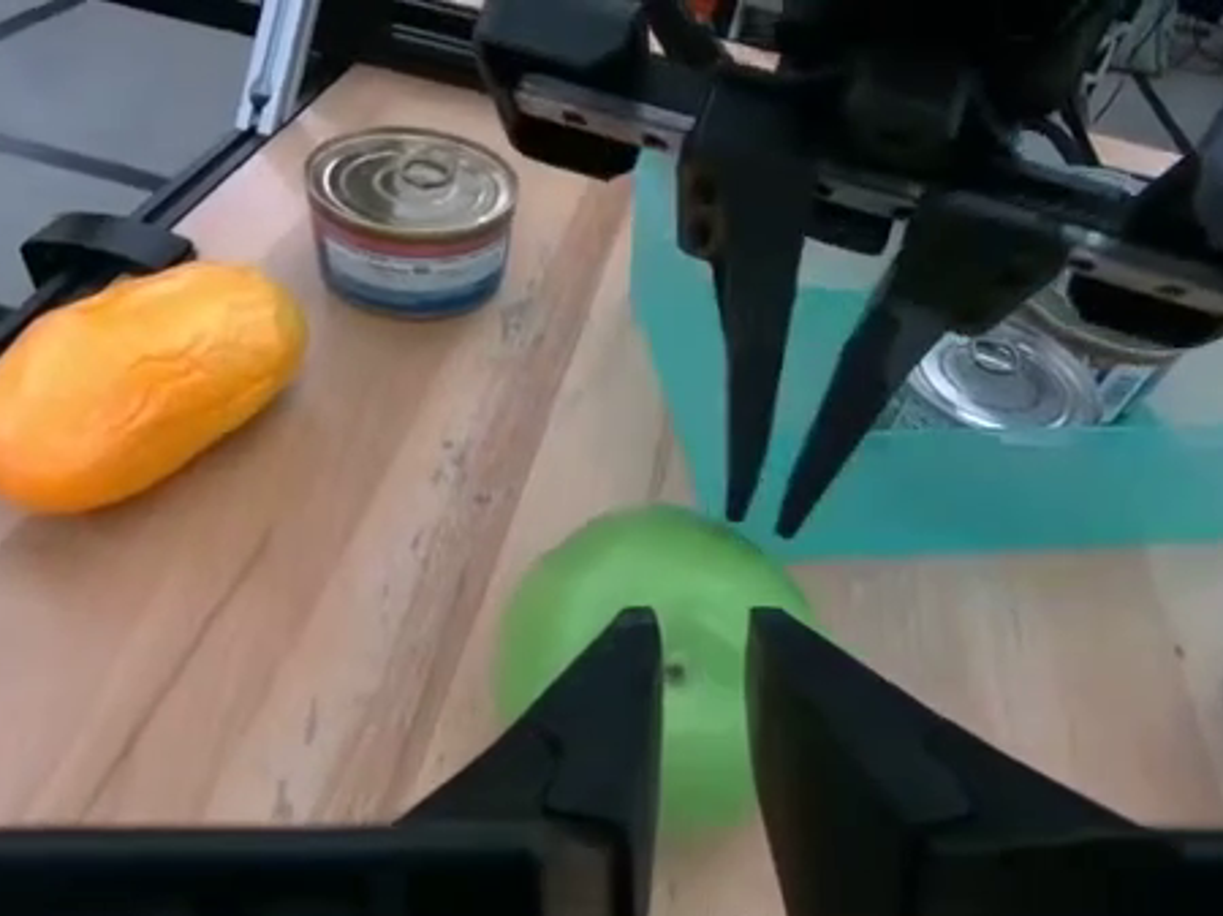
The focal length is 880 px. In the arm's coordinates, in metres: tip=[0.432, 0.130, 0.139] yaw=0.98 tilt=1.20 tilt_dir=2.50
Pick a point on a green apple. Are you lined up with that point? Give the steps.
Green apple: at (653, 558)
Going straight down, the gripper lands: below the picture
Error right in the picture ≈ 0.004 m
Error up in the picture ≈ 0.064 m
Picture right, in the arm's axes = (cos(yaw), sin(yaw)) = (cos(0.98), sin(0.98)) = (0.557, 0.830)
Picture up, in the arm's axes = (-sin(yaw), cos(yaw)) = (-0.830, 0.557)
Move = error right * picture right + error up * picture up = 0.004 * (0.557, 0.830) + 0.064 * (-0.830, 0.557) = (-0.051, 0.039) m
Target = tip + move = (0.432, 0.130) + (-0.051, 0.039) = (0.381, 0.169) m
Distance to move = sqrt((-0.051)^2 + 0.039^2) = 0.064 m
Lined up (within 0.02 m)? 0.064 >= 0.02, so no
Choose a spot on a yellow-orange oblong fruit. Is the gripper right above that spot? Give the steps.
Yellow-orange oblong fruit: at (139, 371)
Going straight down, the gripper lands: below the picture
Error right in the picture ≈ -0.139 m
Error up in the picture ≈ 0.138 m
Picture right, in the arm's axes = (cos(yaw), sin(yaw)) = (cos(0.98), sin(0.98)) = (0.557, 0.830)
Picture up, in the arm's axes = (-sin(yaw), cos(yaw)) = (-0.830, 0.557)
Move = error right * picture right + error up * picture up = -0.139 * (0.557, 0.830) + 0.138 * (-0.830, 0.557) = (-0.192, -0.039) m
Target = tip + move = (0.432, 0.130) + (-0.192, -0.039) = (0.240, 0.091) m
Distance to move = sqrt((-0.192)^2 + (-0.039)^2) = 0.196 m
Lined up (within 0.02 m)? 0.196 >= 0.02, so no
